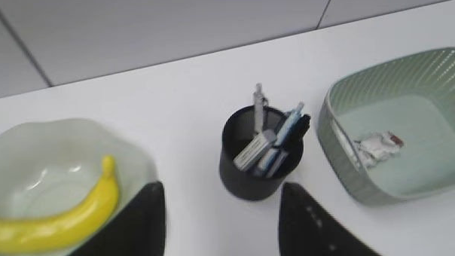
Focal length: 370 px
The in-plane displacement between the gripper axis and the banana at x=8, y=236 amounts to 20.7 centimetres left and 17.8 centimetres down.
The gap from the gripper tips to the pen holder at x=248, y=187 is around 27.3 centimetres.
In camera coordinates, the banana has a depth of 37.1 centimetres.
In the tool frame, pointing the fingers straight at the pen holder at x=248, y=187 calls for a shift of 3.2 centimetres right and 14.2 centimetres down.
